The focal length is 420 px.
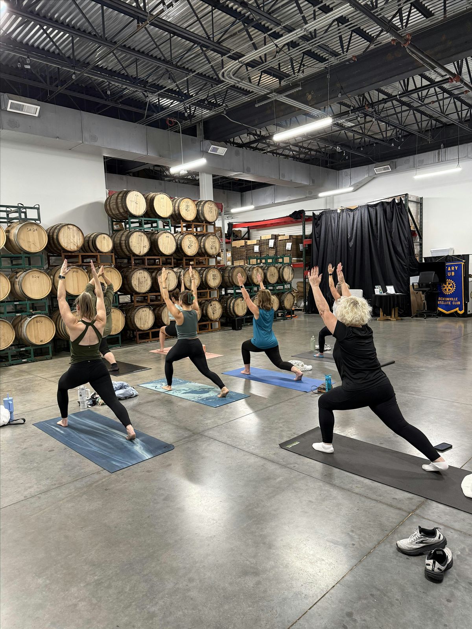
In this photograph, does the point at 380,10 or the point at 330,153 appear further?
the point at 330,153

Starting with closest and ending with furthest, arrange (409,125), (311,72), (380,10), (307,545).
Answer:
1. (307,545)
2. (380,10)
3. (311,72)
4. (409,125)

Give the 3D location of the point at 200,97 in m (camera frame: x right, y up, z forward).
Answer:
(-0.93, 5.72, 11.07)

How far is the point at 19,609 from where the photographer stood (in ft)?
7.16

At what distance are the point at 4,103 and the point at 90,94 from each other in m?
2.80

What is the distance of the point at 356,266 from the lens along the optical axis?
16.0 meters

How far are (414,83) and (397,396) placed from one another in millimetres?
9301

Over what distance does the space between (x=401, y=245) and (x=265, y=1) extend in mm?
9610

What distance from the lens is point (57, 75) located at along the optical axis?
9.73 metres

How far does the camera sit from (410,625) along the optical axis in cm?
198

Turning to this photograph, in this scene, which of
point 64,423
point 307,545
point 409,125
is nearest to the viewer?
point 307,545

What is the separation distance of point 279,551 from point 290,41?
29.5 feet

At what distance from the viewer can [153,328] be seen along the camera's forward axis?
443 inches

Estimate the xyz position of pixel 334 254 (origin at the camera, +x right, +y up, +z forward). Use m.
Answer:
(3.90, 2.35, 16.59)

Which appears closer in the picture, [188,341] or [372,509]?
[372,509]

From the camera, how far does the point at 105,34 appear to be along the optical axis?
26.5ft

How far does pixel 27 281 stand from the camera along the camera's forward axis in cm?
845

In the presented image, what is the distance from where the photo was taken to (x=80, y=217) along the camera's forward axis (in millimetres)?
10648

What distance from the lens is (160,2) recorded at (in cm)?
717

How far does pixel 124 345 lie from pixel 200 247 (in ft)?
11.5

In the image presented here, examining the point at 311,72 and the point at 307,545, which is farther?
the point at 311,72

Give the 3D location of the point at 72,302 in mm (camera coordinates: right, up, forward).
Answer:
(-3825, 281, 9852)

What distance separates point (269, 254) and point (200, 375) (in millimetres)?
11643
